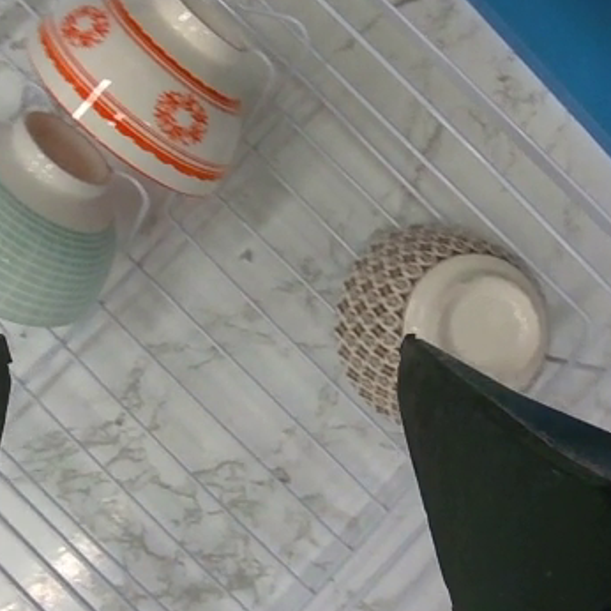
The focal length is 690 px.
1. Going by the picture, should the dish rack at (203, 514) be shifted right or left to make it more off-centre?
Left.
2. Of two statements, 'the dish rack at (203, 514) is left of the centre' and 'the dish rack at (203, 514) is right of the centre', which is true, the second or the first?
The first.
